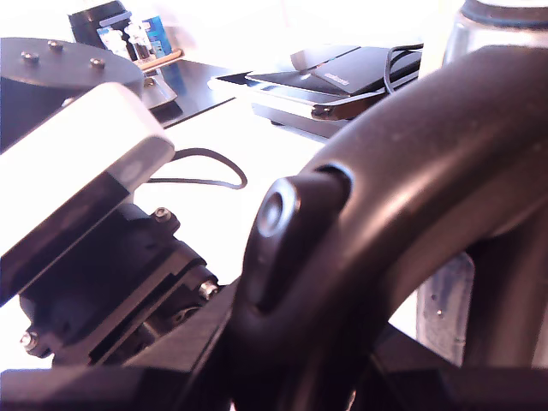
[INFO] closer to viewer the flat black appliance seen at (342, 80) vs the point at (267, 26): The flat black appliance seen at (342, 80).
[INFO] the point at (306, 216) z distance from camera: 3.1 inches.
[INFO] the point at (533, 163) observed depth: 3.0 inches.
[INFO] depth to the point at (459, 74): 3.3 inches.
[INFO] depth at the point at (485, 302): 4.0 inches.
